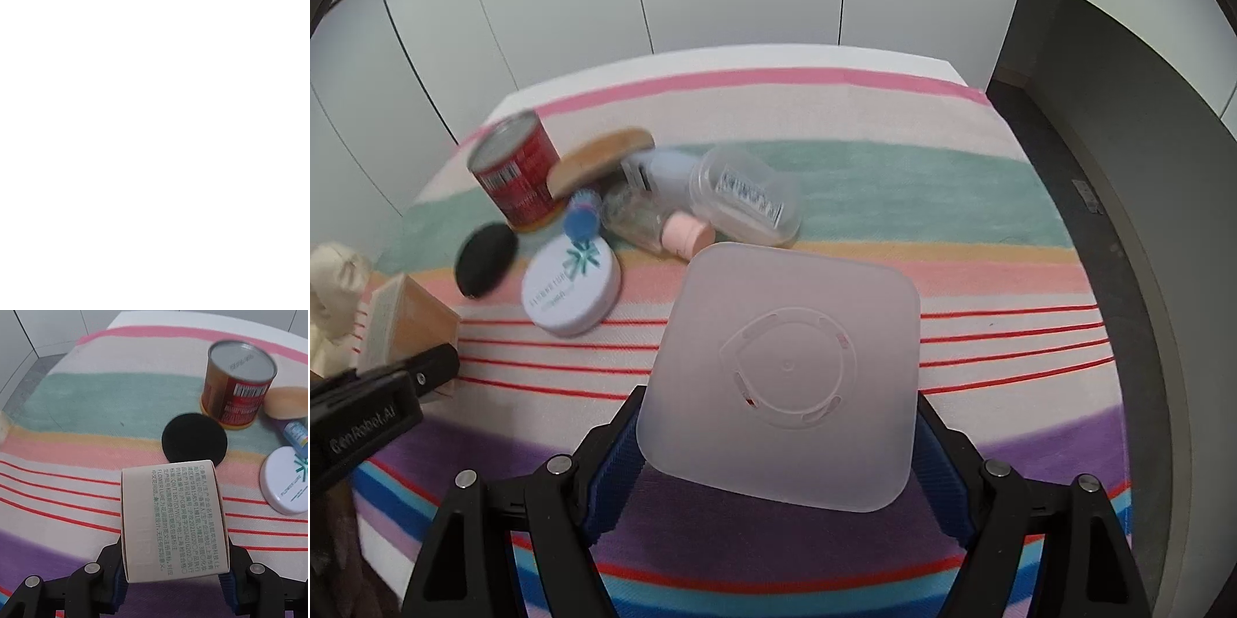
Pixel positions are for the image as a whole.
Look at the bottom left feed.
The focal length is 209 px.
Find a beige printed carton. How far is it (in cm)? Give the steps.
Position in the image: (173, 519)
Endpoints: (166, 464), (178, 579)
Apparent size = √((178 − 166)² + (579 − 464)²) = 116 px
Real size ≈ 4.8 cm
Distance from the camera = focal length × real size ÷ apparent size = 209 × 4.8 ÷ 116 = 8.6 cm
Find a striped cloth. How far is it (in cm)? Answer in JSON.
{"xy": [56, 485], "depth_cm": 16.2}
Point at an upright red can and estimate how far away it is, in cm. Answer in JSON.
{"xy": [237, 384], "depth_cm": 13.0}
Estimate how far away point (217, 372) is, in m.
0.13
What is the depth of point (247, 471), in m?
0.17
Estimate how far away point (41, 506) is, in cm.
15.5
